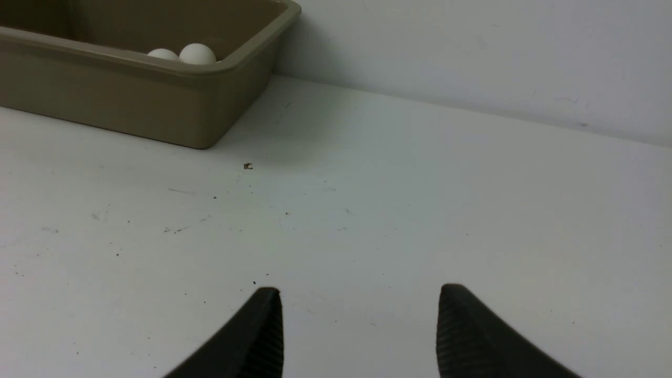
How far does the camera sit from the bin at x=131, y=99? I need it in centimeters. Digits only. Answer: 41.1
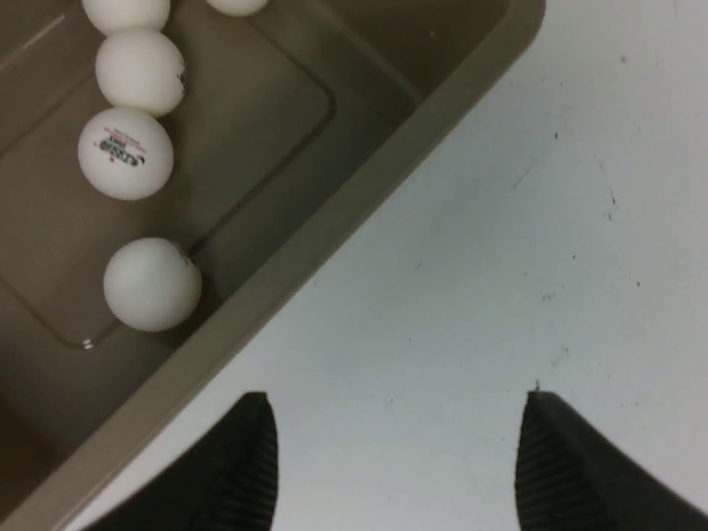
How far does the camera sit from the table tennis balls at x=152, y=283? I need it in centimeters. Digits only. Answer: 27.9
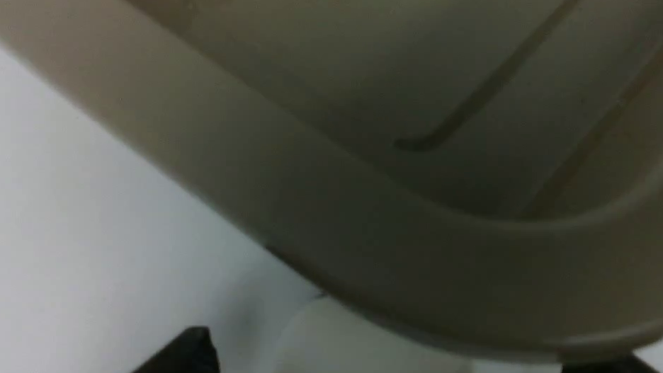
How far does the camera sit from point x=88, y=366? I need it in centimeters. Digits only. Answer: 15.3
